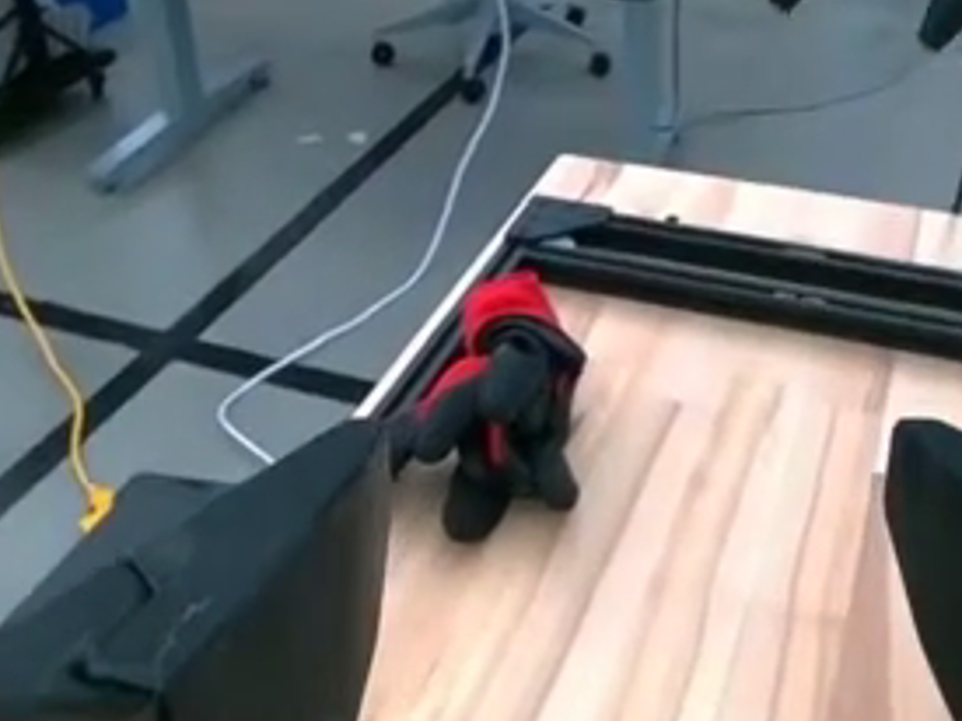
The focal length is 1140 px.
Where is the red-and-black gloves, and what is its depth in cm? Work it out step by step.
Location: (494, 397)
Edges: (412, 400), (569, 411)
Size in the image = √((569 − 412)² + (411 − 400)²) = 157 px
Real size ≈ 8.3 cm
Depth = focal length × real size ÷ size in the image = 1140 × 8.3 ÷ 157 = 60.3 cm
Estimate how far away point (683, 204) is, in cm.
84.7
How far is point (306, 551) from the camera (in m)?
0.080
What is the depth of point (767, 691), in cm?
49.2
